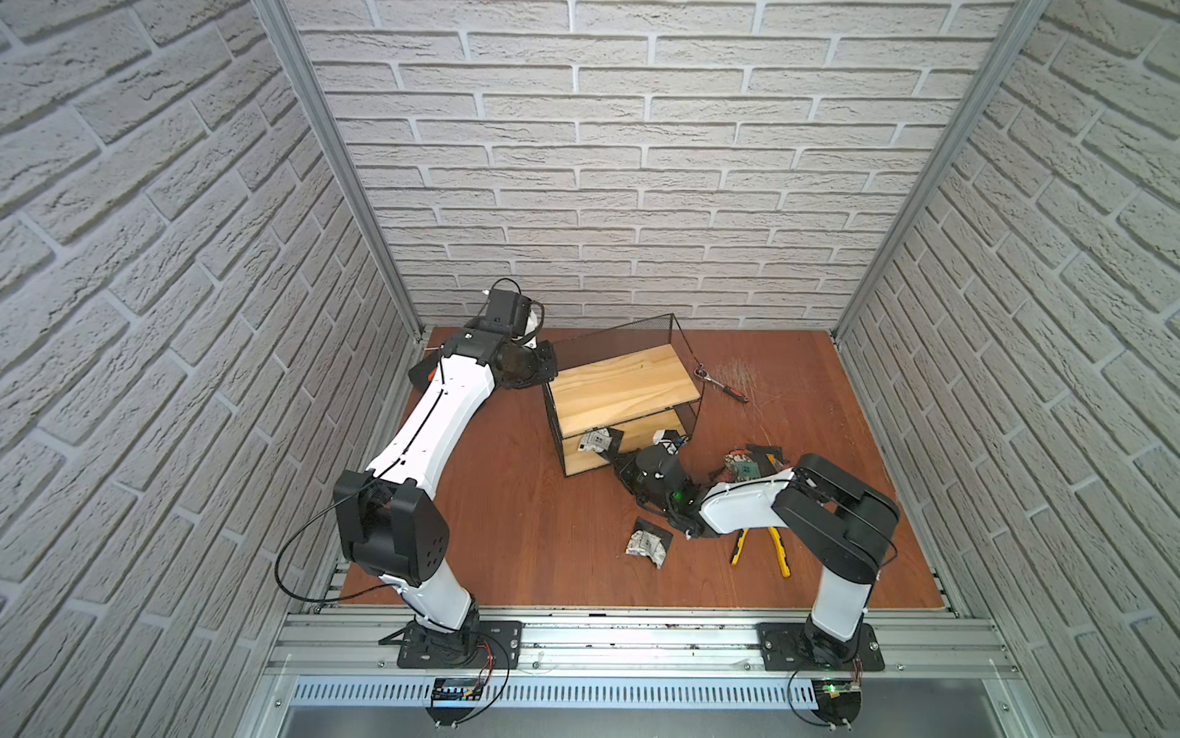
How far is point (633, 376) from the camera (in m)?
0.931
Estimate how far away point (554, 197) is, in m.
0.969
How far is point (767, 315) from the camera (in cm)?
123.2
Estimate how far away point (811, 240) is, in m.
1.055
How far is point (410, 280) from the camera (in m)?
1.142
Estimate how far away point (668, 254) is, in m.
1.086
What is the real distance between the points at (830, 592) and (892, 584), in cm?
35.6
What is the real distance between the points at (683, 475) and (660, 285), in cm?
58.2
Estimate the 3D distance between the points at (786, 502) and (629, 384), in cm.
45.9
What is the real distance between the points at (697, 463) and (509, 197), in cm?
71.5
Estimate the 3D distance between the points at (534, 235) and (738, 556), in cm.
81.7
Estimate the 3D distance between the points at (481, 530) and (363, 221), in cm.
71.1
